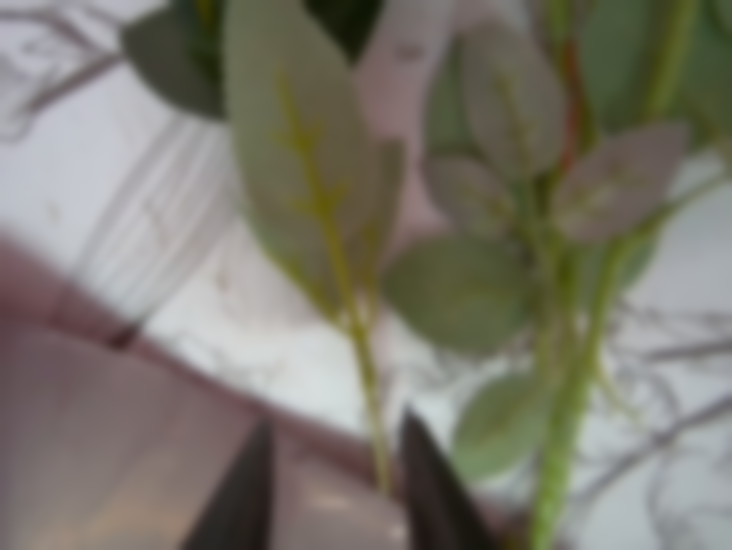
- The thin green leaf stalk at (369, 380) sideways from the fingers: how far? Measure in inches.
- right: 0.5 inches
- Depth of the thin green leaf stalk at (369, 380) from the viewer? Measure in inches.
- 4.5 inches
